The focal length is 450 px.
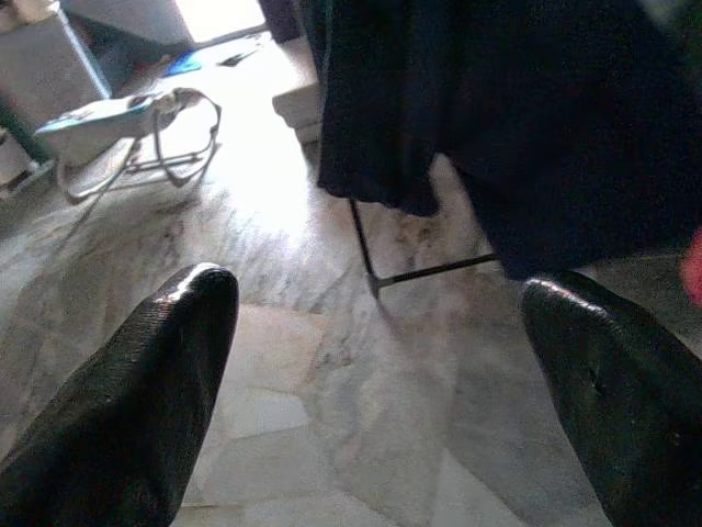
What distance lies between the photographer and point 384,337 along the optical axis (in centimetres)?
93.6

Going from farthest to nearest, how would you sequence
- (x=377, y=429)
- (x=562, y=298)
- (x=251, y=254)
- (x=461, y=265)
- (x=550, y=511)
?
(x=251, y=254)
(x=461, y=265)
(x=377, y=429)
(x=550, y=511)
(x=562, y=298)

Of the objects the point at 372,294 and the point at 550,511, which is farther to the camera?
the point at 372,294

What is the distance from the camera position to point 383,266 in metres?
1.08

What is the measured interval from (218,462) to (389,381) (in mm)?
354

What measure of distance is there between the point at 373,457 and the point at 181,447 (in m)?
0.77

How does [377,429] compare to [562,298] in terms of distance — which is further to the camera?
[377,429]

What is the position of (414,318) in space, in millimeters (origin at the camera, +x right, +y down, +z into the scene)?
(125, 119, 951)

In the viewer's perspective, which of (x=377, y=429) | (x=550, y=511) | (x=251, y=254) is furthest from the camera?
(x=251, y=254)

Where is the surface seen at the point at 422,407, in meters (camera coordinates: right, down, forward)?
(0.124, 0.266, 0.816)

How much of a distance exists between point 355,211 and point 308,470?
50.3 centimetres

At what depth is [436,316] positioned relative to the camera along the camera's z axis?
37.12 inches

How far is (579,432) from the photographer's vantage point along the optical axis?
7.9 centimetres

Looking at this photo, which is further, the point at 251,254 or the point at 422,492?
the point at 251,254

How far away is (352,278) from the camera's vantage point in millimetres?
1078

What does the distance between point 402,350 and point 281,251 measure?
0.47 metres

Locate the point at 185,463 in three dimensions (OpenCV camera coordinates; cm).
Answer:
(-2.8, 3.3, 7.4)

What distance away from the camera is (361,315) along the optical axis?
99.1cm

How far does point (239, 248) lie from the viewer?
4.138 feet

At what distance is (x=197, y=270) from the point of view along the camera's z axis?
0.09m

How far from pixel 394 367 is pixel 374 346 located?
0.07 m

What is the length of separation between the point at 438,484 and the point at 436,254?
1.712 feet

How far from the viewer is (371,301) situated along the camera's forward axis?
3.323ft
